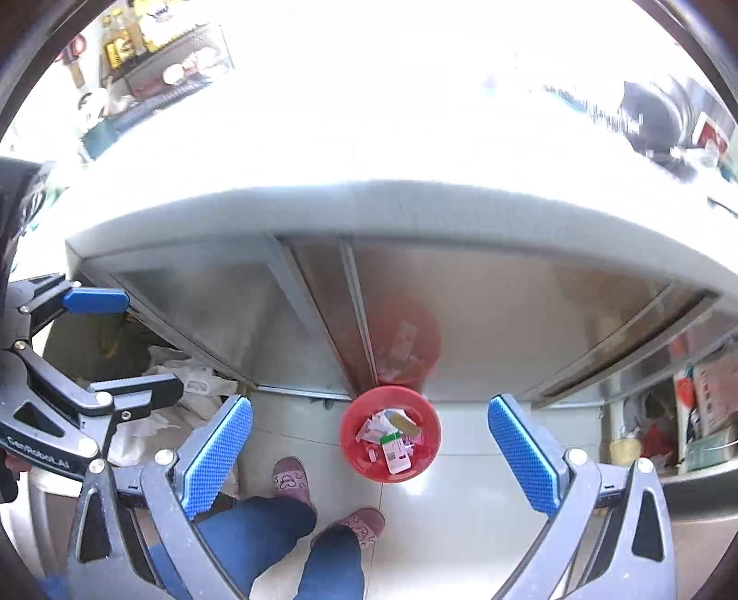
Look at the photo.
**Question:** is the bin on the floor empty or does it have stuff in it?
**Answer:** it has some rubbish in it.

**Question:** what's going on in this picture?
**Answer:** a gripper camera looks down past a bright countertop at a tiled floor, where someone in slippers stands near a small round bin in front of some cabinets.

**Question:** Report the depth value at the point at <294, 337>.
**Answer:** 39 cm

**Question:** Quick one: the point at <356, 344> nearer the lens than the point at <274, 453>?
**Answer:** yep

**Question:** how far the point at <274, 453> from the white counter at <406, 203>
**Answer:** 81 cm

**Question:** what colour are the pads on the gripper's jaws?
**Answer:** blue

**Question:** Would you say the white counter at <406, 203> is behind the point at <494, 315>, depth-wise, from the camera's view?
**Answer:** nope

